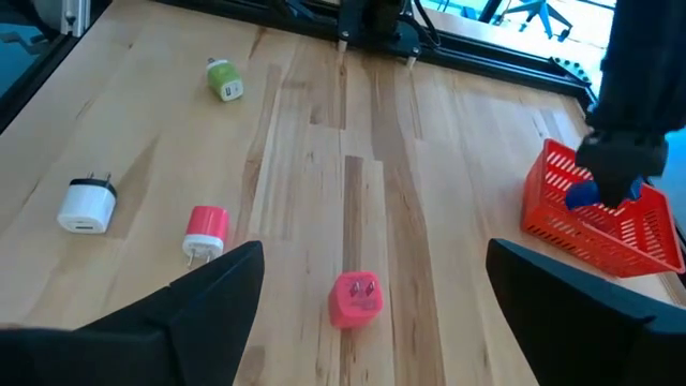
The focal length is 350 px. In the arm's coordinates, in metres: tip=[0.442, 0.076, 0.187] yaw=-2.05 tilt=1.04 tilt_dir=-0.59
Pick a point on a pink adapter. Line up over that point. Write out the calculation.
Pink adapter: at (356, 297)
Spot straight below the gripper: (315, 377)
Gap right in the picture ~ 0.023 m
Gap up in the picture ~ 0.049 m
Picture right, in the arm's axes = (cos(yaw), sin(yaw)) = (cos(-2.05), sin(-2.05)) = (-0.461, -0.887)
Picture up, in the arm's axes = (-sin(yaw), cos(yaw)) = (0.887, -0.461)
Move = gap right * picture right + gap up * picture up = 0.023 * (-0.461, -0.887) + 0.049 * (0.887, -0.461) = (0.033, -0.043) m
New position = tip + move = (0.442, 0.076) + (0.033, -0.043) = (0.475, 0.033) m
Distance to move = sqrt(0.033**2 + (-0.043)**2) = 0.054 m
Lined up before moving (within 0.02 m)? 0.054 >= 0.02, so no
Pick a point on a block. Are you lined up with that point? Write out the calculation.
Block: at (593, 195)
Spot straight below the gripper: (315, 377)
Gap right in the picture ~ 0.278 m
Gap up in the picture ~ 0.175 m
Picture right, in the arm's axes = (cos(yaw), sin(yaw)) = (cos(-2.05), sin(-2.05)) = (-0.461, -0.887)
Picture up, in the arm's axes = (-sin(yaw), cos(yaw)) = (0.887, -0.461)
Move = gap right * picture right + gap up * picture up = 0.278 * (-0.461, -0.887) + 0.175 * (0.887, -0.461) = (0.027, -0.327) m
New position = tip + move = (0.442, 0.076) + (0.027, -0.327) = (0.469, -0.251) m
Distance to move = sqrt(0.027**2 + (-0.327)**2) = 0.328 m
Lined up (within 0.02 m)? 0.328 >= 0.02, so no
